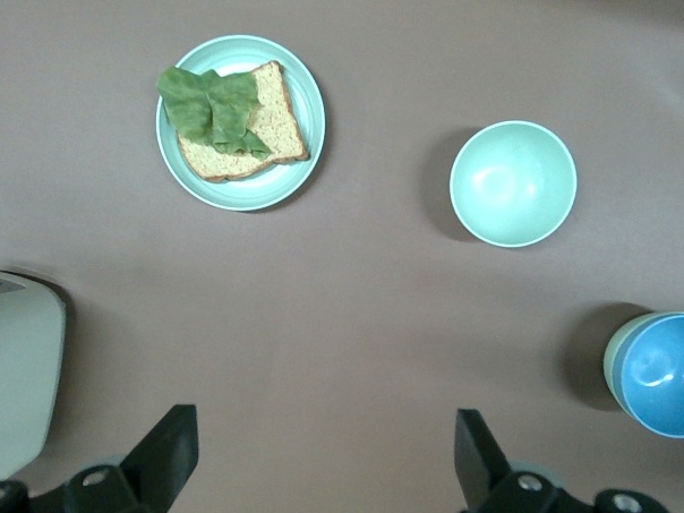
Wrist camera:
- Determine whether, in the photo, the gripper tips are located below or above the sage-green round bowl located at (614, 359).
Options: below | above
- below
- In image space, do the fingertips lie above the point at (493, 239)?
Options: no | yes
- no
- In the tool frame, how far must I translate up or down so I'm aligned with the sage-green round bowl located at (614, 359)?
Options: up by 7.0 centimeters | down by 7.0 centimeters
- down by 7.0 centimeters
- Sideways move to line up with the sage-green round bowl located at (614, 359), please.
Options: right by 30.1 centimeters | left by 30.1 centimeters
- right by 30.1 centimeters
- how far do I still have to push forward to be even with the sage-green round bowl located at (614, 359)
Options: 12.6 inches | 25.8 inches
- 12.6 inches
